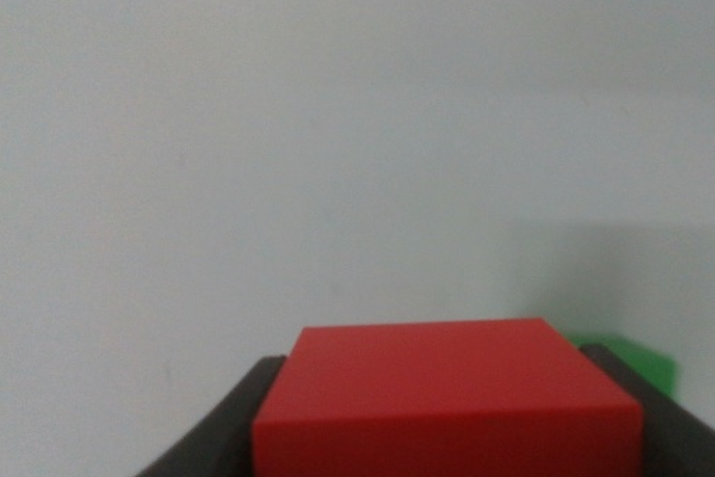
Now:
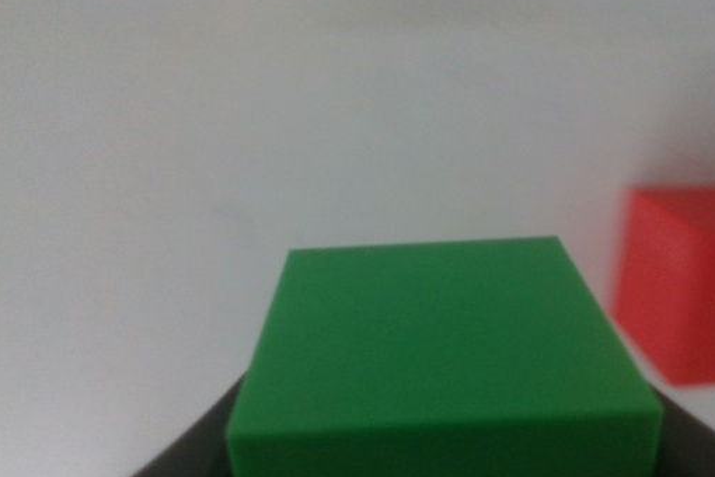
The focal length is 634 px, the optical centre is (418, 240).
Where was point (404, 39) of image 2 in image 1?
out of view
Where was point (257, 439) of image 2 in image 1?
on the gripper
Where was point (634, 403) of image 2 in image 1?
on the gripper
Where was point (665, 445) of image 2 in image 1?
on the gripper
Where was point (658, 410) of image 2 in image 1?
on the gripper
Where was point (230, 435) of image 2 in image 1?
on the gripper
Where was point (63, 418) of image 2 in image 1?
out of view
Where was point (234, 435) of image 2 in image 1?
on the gripper
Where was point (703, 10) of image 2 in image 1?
out of view
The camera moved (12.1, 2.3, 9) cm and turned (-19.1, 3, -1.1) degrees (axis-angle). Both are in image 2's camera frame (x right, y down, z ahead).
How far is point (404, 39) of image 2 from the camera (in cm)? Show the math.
Same point in image 1: out of view, so can't triangulate
Depth by eye: about 19.4 cm
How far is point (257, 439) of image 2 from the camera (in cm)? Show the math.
Same point in image 1: it moves with the camera, so can't triangulate
Depth by eye: about 7.6 cm
